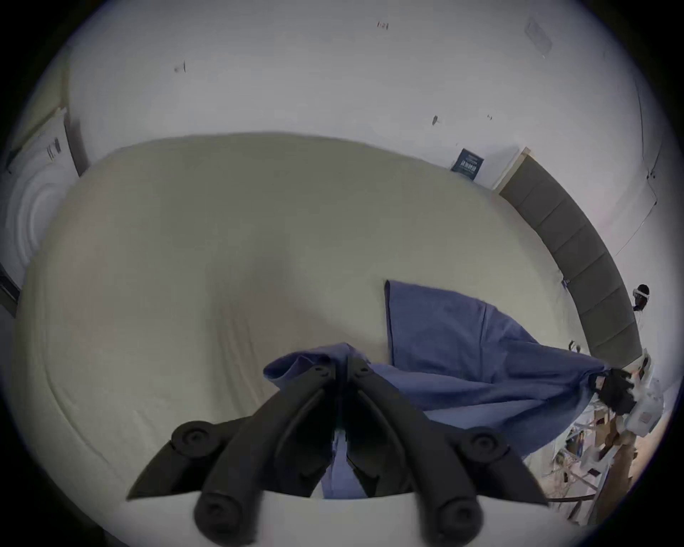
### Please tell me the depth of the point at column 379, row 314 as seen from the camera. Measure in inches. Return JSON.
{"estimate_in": 10.9}

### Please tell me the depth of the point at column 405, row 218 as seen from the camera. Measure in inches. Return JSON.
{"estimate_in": 16.7}

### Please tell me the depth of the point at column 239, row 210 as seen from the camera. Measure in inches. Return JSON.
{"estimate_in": 12.5}

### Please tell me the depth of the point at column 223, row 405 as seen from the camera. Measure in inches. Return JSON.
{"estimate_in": 6.5}

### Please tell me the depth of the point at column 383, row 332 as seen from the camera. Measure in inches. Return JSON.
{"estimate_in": 10.4}

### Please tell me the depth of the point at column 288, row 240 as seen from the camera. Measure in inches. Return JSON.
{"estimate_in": 12.1}

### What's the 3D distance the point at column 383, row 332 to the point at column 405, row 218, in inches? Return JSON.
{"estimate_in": 10.7}

